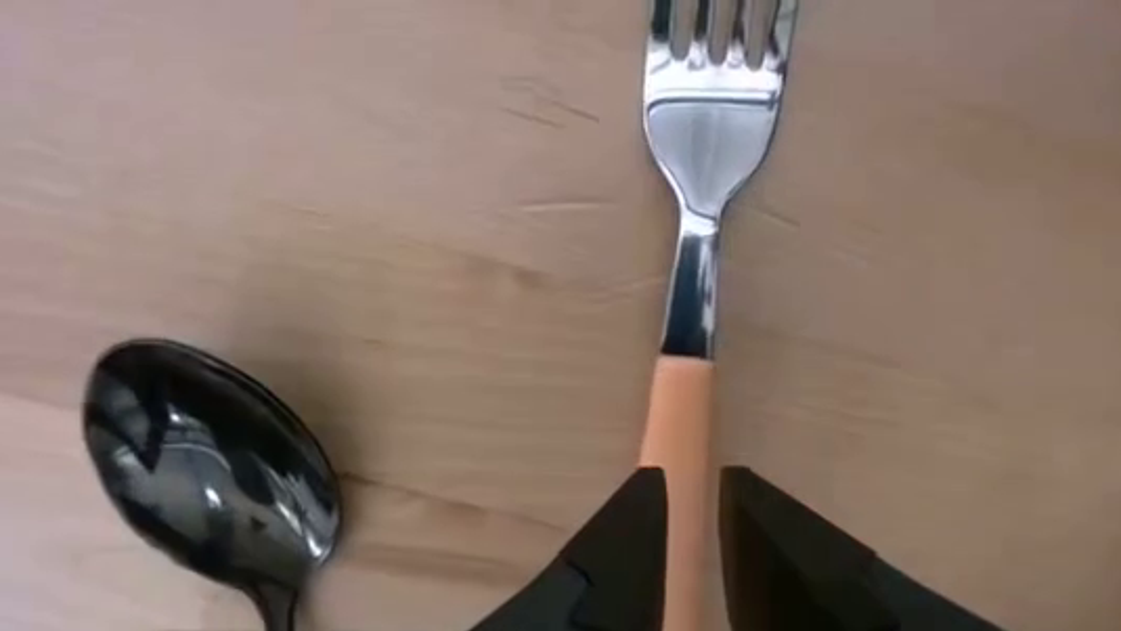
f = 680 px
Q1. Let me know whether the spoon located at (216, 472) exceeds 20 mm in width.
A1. yep

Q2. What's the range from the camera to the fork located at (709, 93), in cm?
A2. 11.0 cm

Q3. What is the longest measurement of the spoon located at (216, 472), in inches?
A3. 1.8 in

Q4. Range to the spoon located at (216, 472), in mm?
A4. 107 mm

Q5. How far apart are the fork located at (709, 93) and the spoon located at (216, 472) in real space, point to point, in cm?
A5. 9.9 cm

